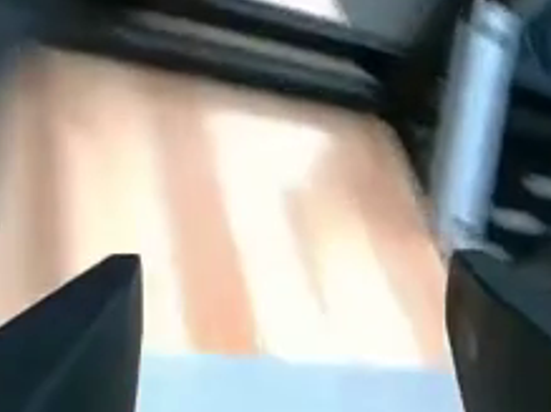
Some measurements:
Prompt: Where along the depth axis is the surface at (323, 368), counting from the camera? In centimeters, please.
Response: 39.4 cm

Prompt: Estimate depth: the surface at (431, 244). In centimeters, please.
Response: 49.8 cm

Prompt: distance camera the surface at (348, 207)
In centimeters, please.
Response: 48.2 cm

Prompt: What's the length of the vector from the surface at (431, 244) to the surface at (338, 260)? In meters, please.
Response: 0.078 m

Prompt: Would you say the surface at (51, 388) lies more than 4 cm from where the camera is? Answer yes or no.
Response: yes

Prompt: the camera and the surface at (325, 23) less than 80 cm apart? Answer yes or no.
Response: yes

